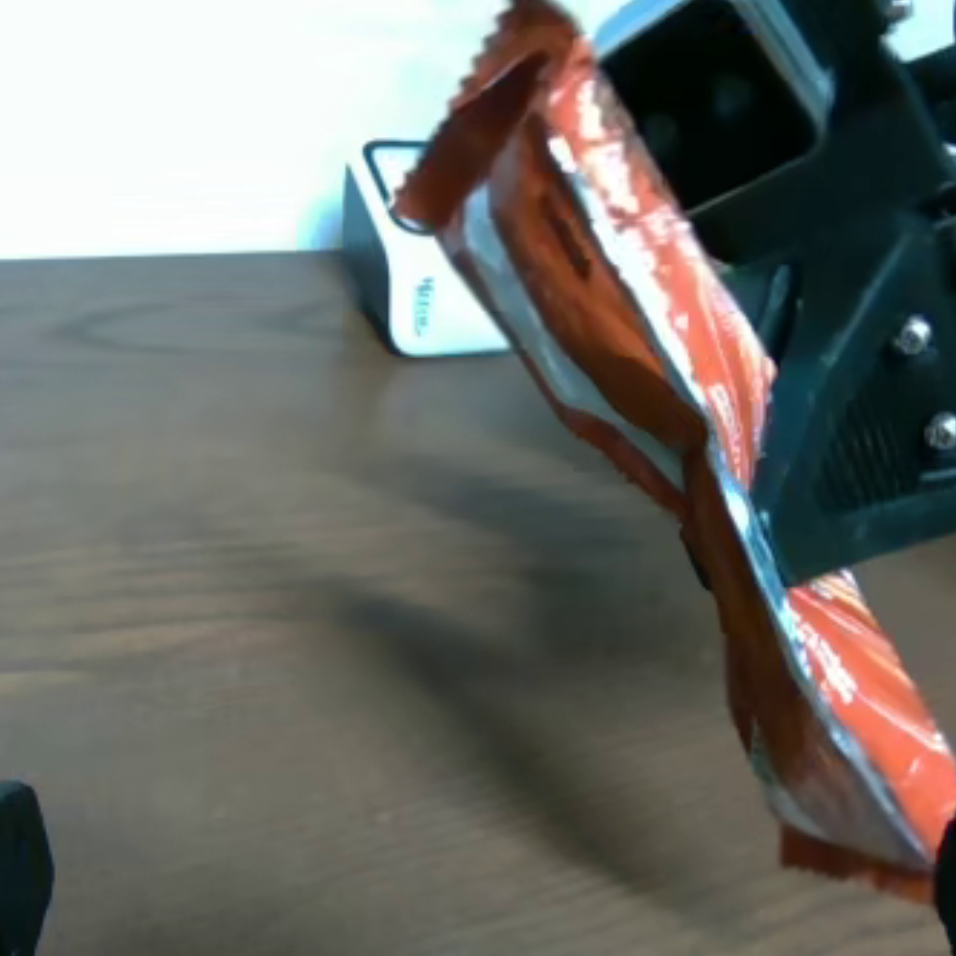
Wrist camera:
* **the packet at (534, 188) vert. offset from the tool axis, wrist cam:** 5.3 centimeters up
* **the packet at (534, 188) along-axis offset from the fingertips:** 8.6 centimeters
* **the packet at (534, 188) sideways correction:** 0.8 centimeters to the right
